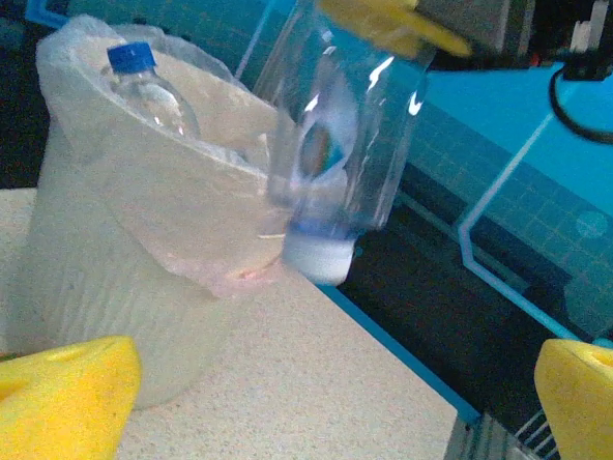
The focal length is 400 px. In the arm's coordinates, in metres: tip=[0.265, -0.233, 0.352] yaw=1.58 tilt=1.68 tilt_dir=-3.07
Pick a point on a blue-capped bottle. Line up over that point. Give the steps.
Blue-capped bottle: at (148, 92)
Spot straight below the gripper: below the image
Gap right in the image ≈ -0.147 m
Gap up in the image ≈ 0.233 m
Image right, in the arm's axes = (cos(yaw), sin(yaw)) = (cos(1.58), sin(1.58)) = (-0.009, 1.000)
Image up, in the arm's axes = (-sin(yaw), cos(yaw)) = (-1.000, -0.009)
Move = gap right * image right + gap up * image up = -0.147 * (-0.009, 1.000) + 0.233 * (-1.000, -0.009) = (-0.232, -0.149) m
New position = tip + move = (0.265, -0.233) + (-0.232, -0.149) = (0.033, -0.382) m
Length of the move = sqrt((-0.232)^2 + (-0.149)^2) = 0.276 m
Lined up to begin with (within 0.02 m)? 0.276 >= 0.02, so no
